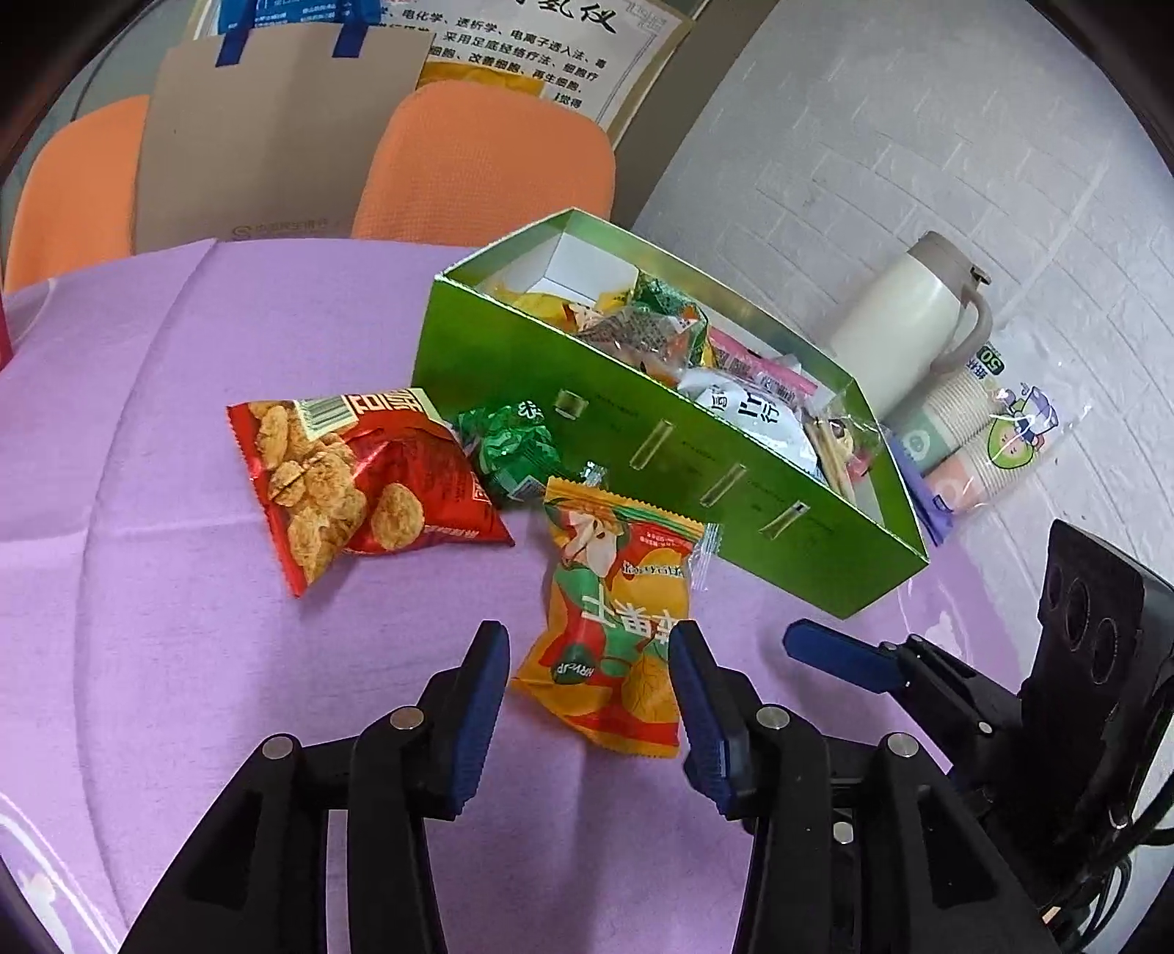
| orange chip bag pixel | <608, 630> |
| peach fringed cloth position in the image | peach fringed cloth not found |
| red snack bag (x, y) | <352, 477> |
